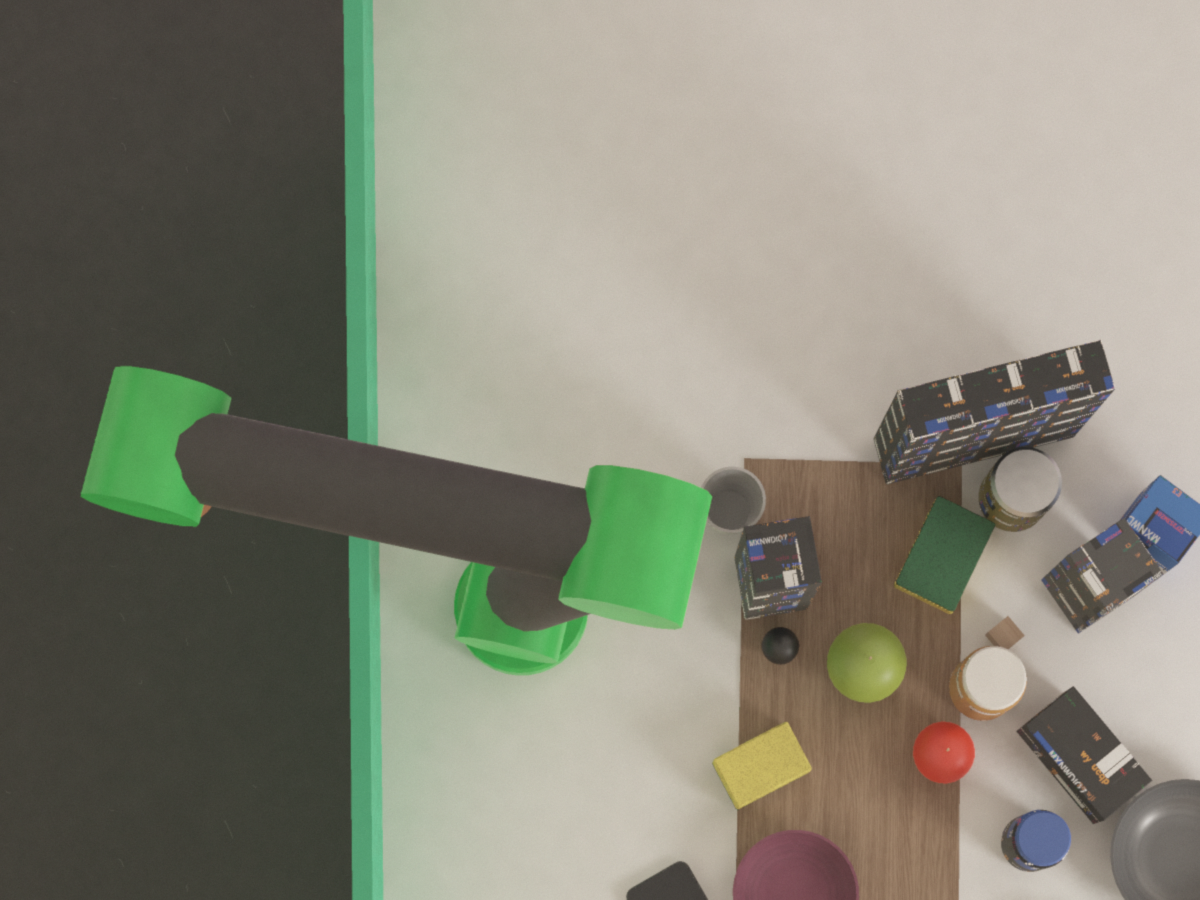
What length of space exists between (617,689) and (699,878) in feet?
0.709

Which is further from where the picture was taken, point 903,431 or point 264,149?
point 264,149

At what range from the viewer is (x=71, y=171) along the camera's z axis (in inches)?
168.03

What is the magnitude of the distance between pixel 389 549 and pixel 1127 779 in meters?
0.811

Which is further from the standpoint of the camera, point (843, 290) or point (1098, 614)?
point (843, 290)

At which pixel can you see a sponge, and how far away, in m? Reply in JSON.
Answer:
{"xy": [944, 555], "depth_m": 3.189}

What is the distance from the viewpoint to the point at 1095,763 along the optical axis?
310.7 centimetres

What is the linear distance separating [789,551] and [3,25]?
181.4 cm

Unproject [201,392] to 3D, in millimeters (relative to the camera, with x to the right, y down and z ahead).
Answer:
(-352, -51, 2658)

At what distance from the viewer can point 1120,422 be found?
10.649ft

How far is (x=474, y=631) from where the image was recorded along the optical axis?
3040 mm

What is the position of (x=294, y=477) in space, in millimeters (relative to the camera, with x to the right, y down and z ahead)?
(-266, 24, 2619)

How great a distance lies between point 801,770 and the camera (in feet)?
10.292

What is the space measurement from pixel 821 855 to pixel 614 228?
71.2cm

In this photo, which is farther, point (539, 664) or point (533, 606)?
point (539, 664)

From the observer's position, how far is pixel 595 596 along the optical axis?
8.319 ft

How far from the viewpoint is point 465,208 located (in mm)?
3286

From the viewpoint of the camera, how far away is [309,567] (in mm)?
4168
